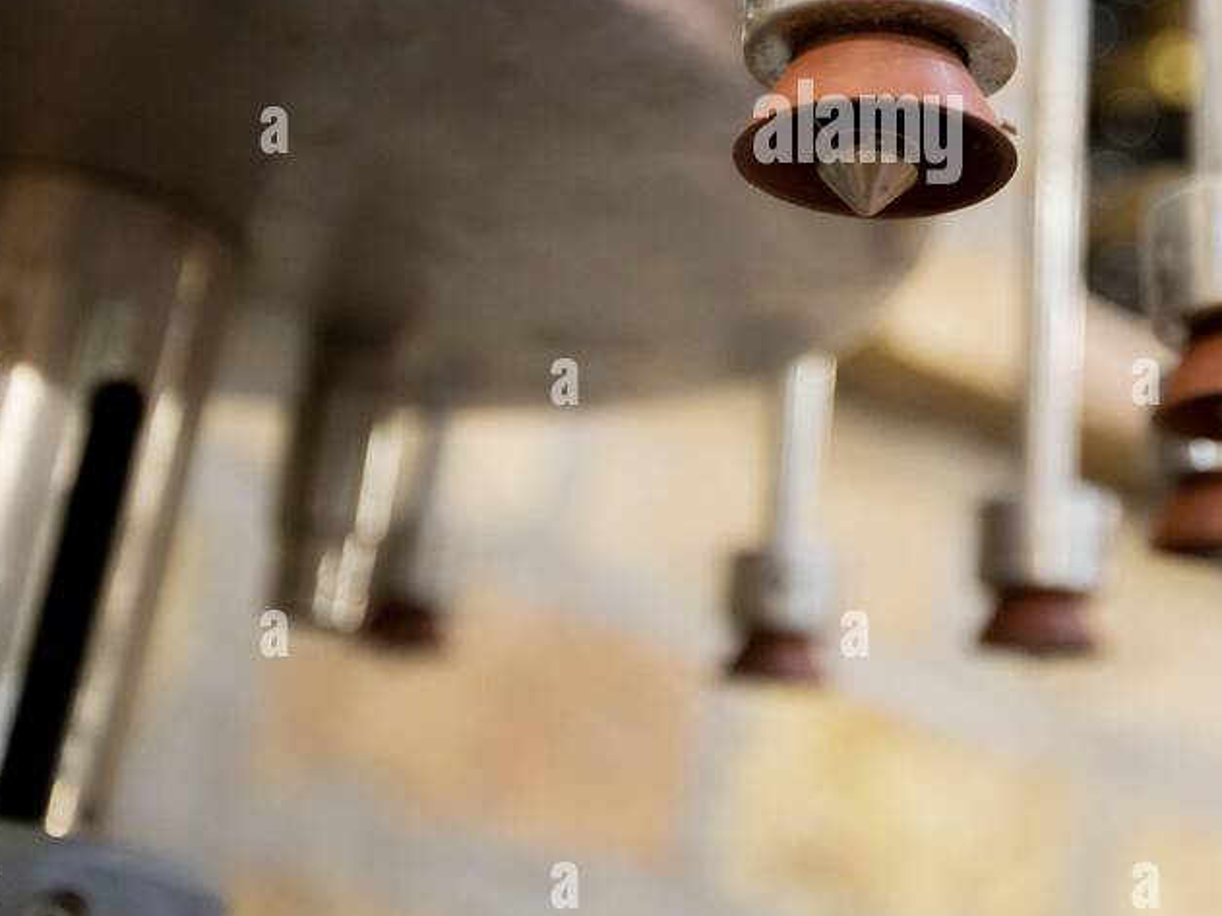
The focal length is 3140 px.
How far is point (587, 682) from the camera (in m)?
0.997
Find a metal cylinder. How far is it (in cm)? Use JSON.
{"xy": [0, 502], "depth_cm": 56.8}
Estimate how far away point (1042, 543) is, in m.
0.638
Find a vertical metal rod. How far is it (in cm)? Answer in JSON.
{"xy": [1066, 101], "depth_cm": 70.6}
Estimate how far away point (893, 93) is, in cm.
41.4
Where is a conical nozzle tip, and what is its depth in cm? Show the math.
Location: (876, 132)
Edges: (738, 134), (1011, 142)
Size in the image = sqrt((1011 - 738)^2 + (142 - 134)^2) = 273 px
Physical size: about 3.7 cm
Distance = focal length * physical size / size in the image = 3140 * 3.7 / 273 = 42.6 cm
